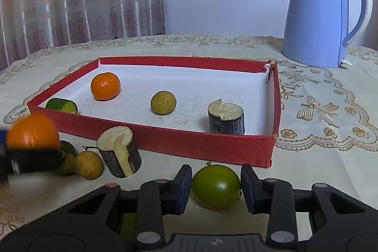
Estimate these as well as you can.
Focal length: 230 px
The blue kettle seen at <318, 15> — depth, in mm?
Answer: 407 mm.
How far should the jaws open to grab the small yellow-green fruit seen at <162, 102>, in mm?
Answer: 32 mm.
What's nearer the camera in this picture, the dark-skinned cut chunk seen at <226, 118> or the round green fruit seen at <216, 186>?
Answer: The round green fruit.
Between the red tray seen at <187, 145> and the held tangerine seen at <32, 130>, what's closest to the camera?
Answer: The held tangerine.
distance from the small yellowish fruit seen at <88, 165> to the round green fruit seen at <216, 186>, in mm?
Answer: 118 mm.
